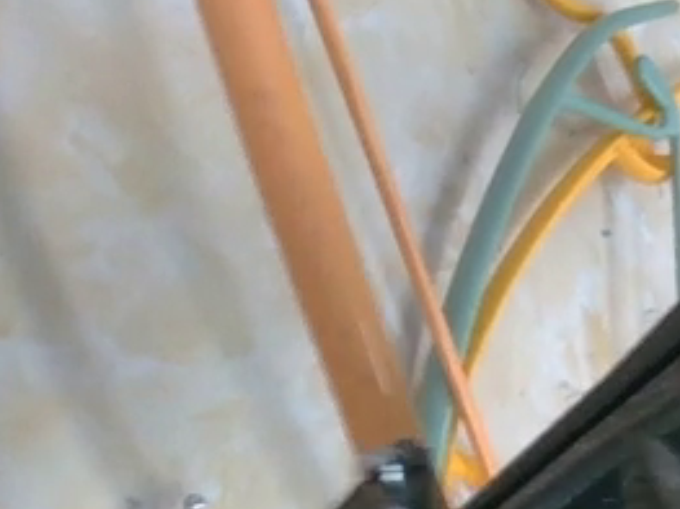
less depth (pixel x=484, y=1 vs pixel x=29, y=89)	pixel x=29, y=89
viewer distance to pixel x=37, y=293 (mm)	238
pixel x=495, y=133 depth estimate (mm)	344
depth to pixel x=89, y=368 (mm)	242
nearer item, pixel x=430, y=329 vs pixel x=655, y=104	pixel x=430, y=329
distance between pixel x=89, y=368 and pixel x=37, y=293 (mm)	19
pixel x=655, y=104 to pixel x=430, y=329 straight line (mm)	137
